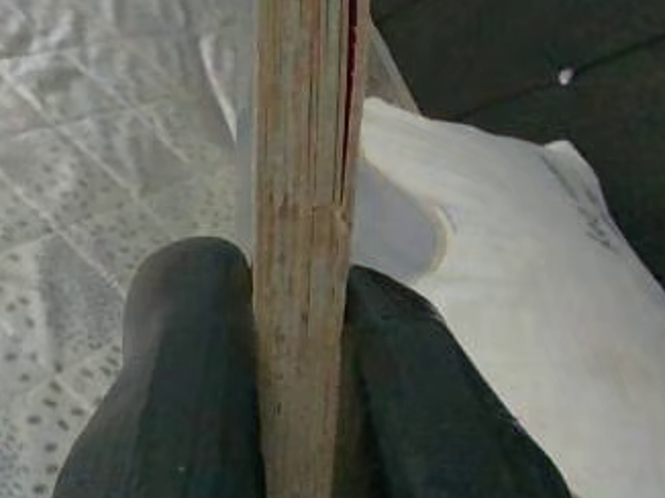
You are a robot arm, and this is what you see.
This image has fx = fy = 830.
Q1. Not the pixel distance, the real one: how far is point (78, 88) from point (72, 309)?
A. 0.59 metres B. 0.27 metres
A1. B

Q2. Not the pixel distance, the real one: how far is point (317, 201) from point (392, 388)?
A2. 0.02 metres

Q3. Not the pixel distance, the real one: how far is point (158, 217) from point (564, 5)?
A. 0.54 metres B. 2.47 metres C. 1.16 metres
A3. A

